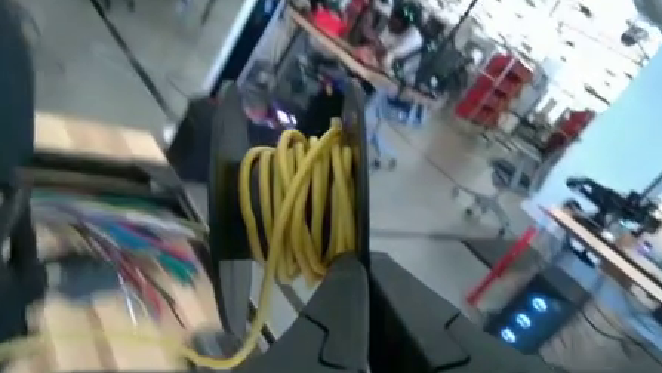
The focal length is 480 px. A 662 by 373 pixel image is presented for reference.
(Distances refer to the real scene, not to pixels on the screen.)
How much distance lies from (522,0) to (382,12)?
189.9 centimetres

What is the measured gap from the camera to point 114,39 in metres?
3.20

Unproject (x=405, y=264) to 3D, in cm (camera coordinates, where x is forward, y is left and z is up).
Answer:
(286.2, -43.7, -46.3)

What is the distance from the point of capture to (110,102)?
251.9 centimetres

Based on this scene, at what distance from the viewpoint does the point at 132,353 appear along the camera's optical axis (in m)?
0.41

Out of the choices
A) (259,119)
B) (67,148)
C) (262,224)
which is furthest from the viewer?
(259,119)

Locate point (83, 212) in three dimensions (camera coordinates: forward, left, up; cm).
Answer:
(49.0, 25.8, -2.7)

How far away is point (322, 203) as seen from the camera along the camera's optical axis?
0.392ft

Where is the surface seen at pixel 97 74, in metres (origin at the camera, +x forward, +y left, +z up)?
(2.686, 1.336, 0.638)

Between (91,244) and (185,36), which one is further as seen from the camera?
(185,36)

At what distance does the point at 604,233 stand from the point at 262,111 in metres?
2.06

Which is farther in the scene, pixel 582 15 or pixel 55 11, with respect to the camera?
pixel 582 15

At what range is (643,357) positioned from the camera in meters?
2.79

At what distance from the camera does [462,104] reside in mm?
4965

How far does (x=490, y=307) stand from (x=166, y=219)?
106.66 inches

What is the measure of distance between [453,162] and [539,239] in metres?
1.97

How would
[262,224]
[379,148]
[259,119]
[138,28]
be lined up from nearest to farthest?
[262,224], [259,119], [138,28], [379,148]

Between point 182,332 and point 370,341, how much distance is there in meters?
0.42

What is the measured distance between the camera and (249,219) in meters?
0.12

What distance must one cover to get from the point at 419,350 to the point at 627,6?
5272 mm

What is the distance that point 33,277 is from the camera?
0.597ft

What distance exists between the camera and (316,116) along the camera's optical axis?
3380 millimetres

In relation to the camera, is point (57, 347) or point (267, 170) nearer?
point (267, 170)
